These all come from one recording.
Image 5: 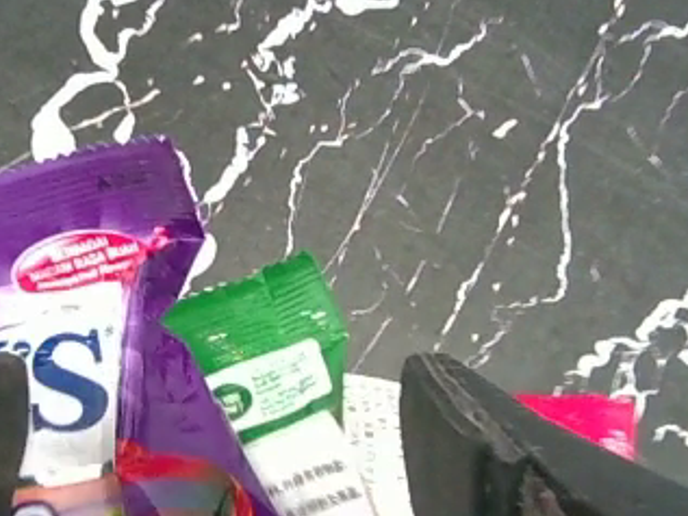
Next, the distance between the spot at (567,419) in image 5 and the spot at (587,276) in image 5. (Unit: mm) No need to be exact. Around 57 millimeters
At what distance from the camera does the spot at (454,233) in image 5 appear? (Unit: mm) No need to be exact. Around 257 millimeters
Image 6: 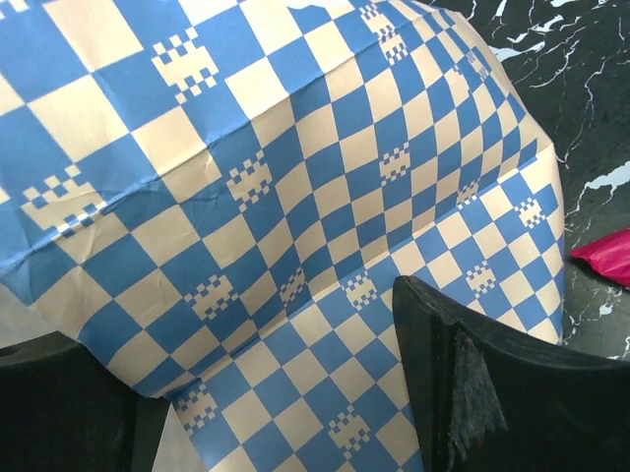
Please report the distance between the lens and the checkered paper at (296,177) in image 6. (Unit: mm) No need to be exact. Around 103 millimeters
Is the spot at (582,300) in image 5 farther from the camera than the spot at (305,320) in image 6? Yes
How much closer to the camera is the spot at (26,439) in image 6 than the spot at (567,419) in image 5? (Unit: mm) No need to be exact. 159 millimeters
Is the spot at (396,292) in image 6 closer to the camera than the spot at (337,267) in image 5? Yes
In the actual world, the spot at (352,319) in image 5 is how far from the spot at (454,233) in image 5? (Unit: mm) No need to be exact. Around 42 millimeters
